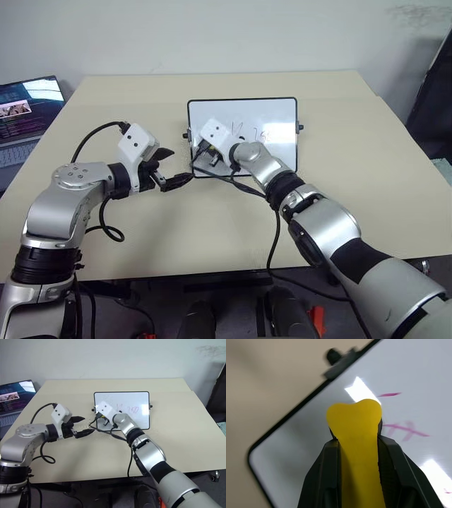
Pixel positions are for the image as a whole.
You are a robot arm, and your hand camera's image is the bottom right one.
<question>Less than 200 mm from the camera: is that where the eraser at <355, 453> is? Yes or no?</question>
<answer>yes</answer>
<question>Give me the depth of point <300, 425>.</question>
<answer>12.7 cm</answer>
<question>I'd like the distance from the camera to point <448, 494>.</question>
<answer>9.5 cm</answer>
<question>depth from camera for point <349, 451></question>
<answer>9.0 cm</answer>
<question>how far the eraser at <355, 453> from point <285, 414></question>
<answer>7.1 cm</answer>
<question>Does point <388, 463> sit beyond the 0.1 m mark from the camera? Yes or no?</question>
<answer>no</answer>
